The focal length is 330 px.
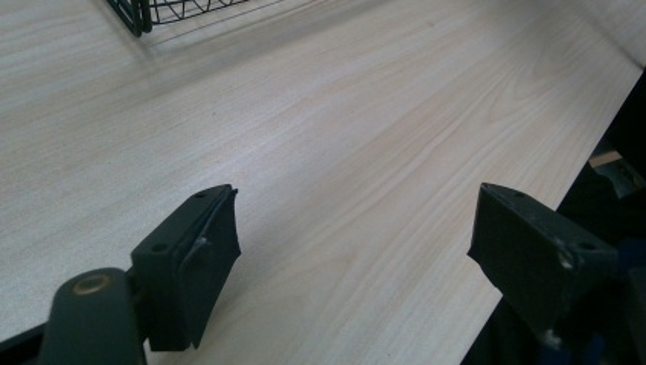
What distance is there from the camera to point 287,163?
0.156 metres

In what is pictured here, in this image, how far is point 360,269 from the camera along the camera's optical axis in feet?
0.490

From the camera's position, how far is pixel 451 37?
241 mm

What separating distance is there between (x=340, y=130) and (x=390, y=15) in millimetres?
106

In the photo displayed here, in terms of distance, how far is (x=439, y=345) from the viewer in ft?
0.490

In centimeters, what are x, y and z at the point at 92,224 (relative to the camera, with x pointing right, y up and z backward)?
(-8.3, -1.5, -11.9)

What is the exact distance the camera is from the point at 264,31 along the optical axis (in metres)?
0.180

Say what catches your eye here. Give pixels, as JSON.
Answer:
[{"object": "basket", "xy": [143, 12]}]

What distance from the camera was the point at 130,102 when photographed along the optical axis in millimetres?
140

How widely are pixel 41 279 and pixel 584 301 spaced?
15.2 cm

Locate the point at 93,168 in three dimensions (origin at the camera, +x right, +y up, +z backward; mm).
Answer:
(-87, 5, -126)

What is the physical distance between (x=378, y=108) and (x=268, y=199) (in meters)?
0.086

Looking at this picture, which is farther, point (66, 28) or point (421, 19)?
point (421, 19)

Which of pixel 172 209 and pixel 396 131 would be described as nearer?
pixel 172 209

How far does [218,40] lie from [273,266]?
116mm

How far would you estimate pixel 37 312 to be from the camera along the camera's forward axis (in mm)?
105

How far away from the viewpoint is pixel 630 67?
0.331 metres

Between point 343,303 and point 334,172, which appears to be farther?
point 334,172
